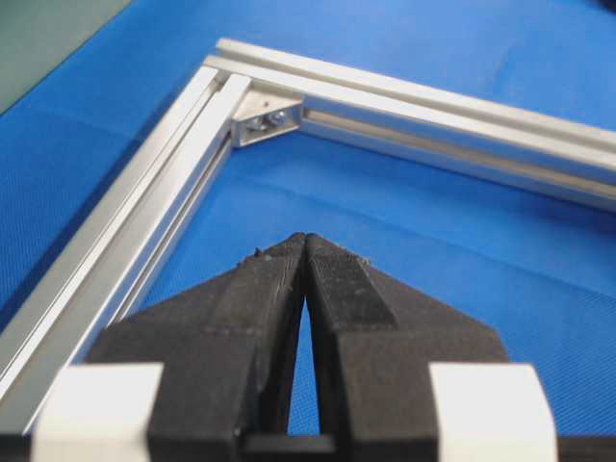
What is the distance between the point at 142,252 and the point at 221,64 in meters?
0.131

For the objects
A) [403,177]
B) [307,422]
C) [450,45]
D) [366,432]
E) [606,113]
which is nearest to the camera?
[366,432]

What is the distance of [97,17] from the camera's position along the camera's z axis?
393 mm

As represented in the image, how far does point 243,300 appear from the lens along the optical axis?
3.63 inches

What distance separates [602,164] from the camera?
11.72 inches

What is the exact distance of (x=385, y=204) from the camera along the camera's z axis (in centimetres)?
30.7

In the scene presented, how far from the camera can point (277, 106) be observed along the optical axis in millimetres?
321

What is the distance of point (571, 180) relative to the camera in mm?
312

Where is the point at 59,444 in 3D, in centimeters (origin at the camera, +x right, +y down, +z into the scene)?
(-2.5, 2.2, 6.3)

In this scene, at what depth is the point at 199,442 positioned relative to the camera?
0.062 metres

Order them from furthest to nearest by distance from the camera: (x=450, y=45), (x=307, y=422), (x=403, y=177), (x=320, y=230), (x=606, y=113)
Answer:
(x=450, y=45), (x=606, y=113), (x=403, y=177), (x=320, y=230), (x=307, y=422)

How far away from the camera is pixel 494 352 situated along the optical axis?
2.85 inches

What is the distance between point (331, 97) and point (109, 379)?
268 millimetres

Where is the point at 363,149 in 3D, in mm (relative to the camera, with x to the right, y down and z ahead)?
(36, -42, 332)

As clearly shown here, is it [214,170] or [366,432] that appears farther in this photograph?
[214,170]

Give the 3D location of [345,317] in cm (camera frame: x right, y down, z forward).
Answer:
(0.7, 1.3, 8.5)

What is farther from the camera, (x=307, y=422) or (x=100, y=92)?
(x=100, y=92)

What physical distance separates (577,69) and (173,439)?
1.345 feet

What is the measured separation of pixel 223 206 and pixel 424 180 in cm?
10.6

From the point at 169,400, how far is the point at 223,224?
0.226 meters

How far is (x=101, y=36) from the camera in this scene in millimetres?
384

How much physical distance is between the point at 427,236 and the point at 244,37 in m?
0.189

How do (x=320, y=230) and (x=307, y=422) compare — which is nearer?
(x=307, y=422)
